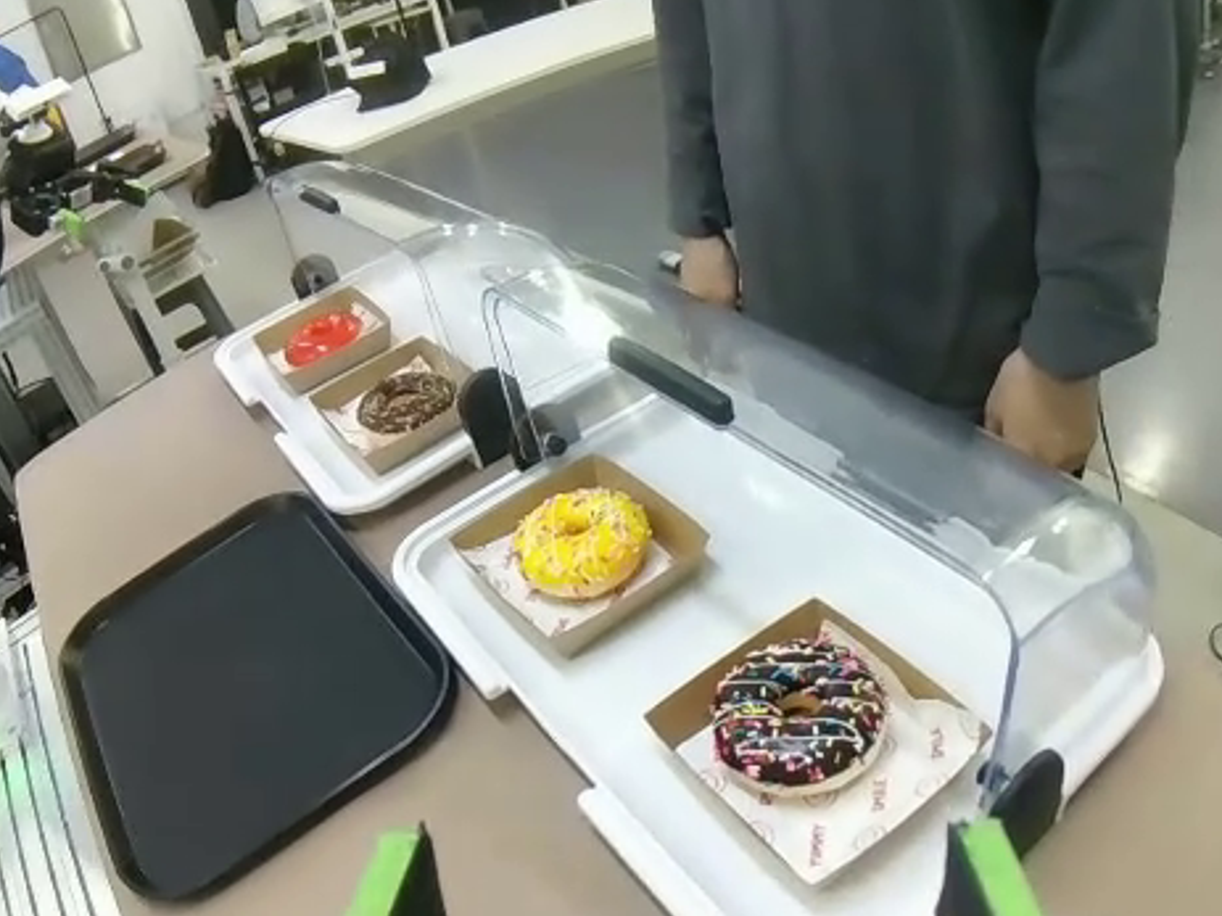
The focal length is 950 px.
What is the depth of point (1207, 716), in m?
0.475
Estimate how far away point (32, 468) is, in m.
0.963
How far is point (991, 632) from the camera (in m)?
0.555
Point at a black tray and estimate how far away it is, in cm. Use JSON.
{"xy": [257, 677], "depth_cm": 64.6}
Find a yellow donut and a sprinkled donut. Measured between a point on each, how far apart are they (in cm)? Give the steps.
Yellow donut: pixel (579, 545), depth ≈ 62.3 cm
Sprinkled donut: pixel (801, 708), depth ≈ 50.2 cm
Offset across the image ≈ 15.5 cm
Depth offset = 62.3 - 50.2 = 12.1 cm
Distance = √(offset across the image² + depth offset²) = √(15.5² + 12.1²) = 19.7 cm
